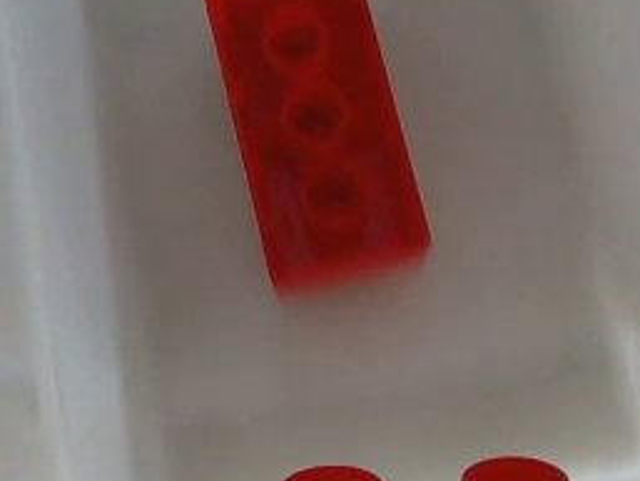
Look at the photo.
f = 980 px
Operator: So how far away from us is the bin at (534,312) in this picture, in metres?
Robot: 0.207 m
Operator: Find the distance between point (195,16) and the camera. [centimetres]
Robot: 22.3 cm
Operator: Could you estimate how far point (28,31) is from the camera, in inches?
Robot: 6.1 in
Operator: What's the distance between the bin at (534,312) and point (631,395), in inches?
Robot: 1.0 in
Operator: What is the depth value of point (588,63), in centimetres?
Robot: 20.2 cm
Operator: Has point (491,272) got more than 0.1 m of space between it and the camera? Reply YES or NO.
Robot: YES
